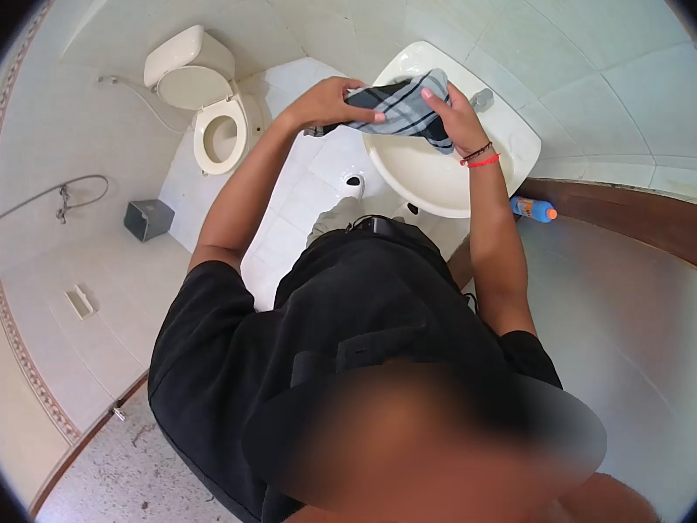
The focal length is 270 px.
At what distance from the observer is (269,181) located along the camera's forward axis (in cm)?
38.5

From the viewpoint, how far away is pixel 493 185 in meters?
0.36

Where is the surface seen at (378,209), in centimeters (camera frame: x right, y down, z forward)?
(17.6, -30.5, 154.2)

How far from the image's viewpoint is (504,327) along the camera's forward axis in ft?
1.05

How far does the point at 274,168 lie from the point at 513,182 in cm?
66.4

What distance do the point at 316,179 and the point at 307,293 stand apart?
53.33 inches

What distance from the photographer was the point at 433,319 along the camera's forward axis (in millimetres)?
248

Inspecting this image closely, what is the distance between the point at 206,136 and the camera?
1249 millimetres

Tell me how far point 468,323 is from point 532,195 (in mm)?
774

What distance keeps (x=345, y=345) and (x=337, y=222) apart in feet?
1.63

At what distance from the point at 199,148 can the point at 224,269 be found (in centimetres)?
131.3

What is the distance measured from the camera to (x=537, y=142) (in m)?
0.60

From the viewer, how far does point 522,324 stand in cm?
32.1

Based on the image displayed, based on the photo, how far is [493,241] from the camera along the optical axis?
362 mm

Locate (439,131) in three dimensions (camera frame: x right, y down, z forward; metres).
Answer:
(0.148, -0.214, 0.384)

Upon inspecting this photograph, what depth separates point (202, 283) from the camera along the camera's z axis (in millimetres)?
291

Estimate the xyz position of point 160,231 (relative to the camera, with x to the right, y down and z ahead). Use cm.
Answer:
(-145.5, -24.0, 169.2)
